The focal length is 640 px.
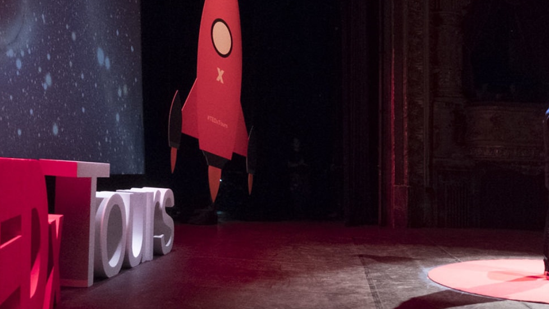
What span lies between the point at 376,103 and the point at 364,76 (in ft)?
1.38

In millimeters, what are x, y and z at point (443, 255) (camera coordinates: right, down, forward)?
(1646, 981, 5985)

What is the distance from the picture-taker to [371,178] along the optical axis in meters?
9.23

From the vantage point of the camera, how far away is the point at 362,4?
9.43 m

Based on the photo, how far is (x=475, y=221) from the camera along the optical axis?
9198 mm

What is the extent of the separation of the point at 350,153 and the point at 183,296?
5.78 metres

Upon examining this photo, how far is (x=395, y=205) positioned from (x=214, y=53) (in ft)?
11.0

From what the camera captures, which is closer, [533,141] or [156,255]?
[156,255]

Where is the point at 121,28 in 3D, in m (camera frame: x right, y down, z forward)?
(-1.66, -1.39, 7.51)

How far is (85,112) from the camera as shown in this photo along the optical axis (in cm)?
638

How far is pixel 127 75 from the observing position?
7688mm

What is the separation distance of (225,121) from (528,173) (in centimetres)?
456

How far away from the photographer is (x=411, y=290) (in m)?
4.14

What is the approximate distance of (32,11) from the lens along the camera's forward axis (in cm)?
543

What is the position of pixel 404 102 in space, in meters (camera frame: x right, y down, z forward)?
(1.89, -0.74, 9.07)

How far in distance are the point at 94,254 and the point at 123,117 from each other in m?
3.17

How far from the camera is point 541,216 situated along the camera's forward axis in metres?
9.37

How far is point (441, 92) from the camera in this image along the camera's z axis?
921 cm

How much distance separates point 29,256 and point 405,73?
7064 mm

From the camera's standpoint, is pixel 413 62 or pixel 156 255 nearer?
pixel 156 255
